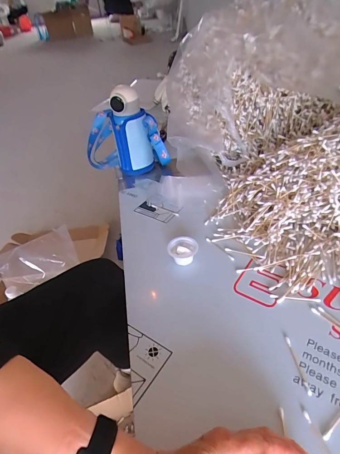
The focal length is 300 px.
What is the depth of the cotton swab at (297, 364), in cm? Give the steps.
Opposite edges: (283, 332), (310, 396)
Actual span ≈ 9.0 cm
Apparent span = sqrt((310 - 283)^2 + (396 - 332)^2) = 69 px
Depth = focal length * actual span / apparent span = 300 * 9.0 / 69 = 39.1 cm
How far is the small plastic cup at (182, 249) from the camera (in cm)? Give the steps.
Opposite edges: (167, 249), (198, 249)
Actual span ≈ 5.7 cm
Apparent span = 198 - 167 = 31 px
Depth = focal length * actual span / apparent span = 300 * 5.7 / 31 = 55.2 cm
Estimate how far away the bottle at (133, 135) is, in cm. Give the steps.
Opposite edges: (128, 85), (128, 175)
Actual span ≈ 23.4 cm
Apparent span = 175 - 85 = 90 px
Depth = focal length * actual span / apparent span = 300 * 23.4 / 90 = 78.0 cm
